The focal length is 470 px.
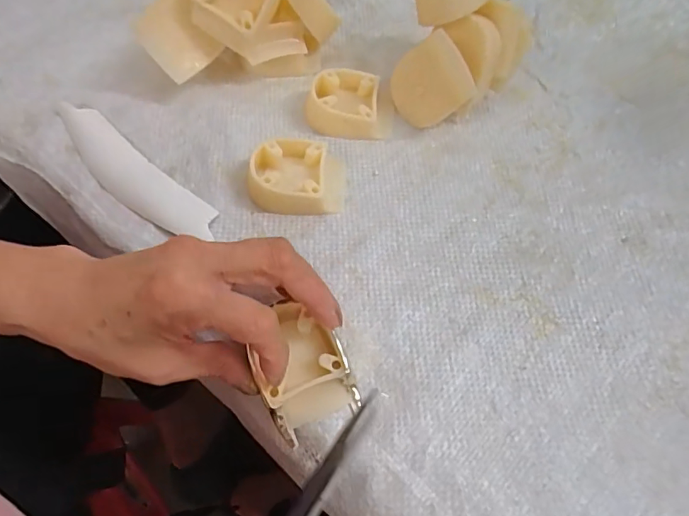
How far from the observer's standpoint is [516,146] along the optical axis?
0.33 metres

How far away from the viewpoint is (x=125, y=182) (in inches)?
12.02

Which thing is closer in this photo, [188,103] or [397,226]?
[397,226]

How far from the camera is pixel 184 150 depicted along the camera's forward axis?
31.8cm

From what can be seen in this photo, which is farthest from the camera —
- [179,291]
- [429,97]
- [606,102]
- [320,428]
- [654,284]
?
[606,102]

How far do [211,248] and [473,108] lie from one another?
0.23 meters

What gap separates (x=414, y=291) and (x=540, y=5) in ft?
0.92

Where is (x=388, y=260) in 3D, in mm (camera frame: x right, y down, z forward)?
(27, 1, 288)

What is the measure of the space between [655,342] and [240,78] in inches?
12.85

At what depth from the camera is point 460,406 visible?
0.25 metres

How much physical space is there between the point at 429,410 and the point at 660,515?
117mm

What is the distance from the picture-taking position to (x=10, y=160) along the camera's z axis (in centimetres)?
32.5

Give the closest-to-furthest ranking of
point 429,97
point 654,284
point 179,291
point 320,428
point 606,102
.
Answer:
point 179,291 → point 320,428 → point 654,284 → point 429,97 → point 606,102

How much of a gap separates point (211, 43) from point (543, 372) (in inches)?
11.82

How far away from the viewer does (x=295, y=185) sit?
0.29 m

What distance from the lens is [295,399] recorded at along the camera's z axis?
24.3 cm

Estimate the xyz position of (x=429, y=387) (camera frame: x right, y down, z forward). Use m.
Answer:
(0.045, 0.069, 0.249)

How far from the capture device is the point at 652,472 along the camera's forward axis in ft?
0.77

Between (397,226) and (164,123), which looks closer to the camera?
(397,226)

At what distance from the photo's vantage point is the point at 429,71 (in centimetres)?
30.9

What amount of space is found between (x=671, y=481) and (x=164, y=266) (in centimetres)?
26.4

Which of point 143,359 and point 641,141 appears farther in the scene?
point 641,141

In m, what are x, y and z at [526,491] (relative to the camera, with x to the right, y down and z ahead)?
(0.089, 0.114, 0.229)
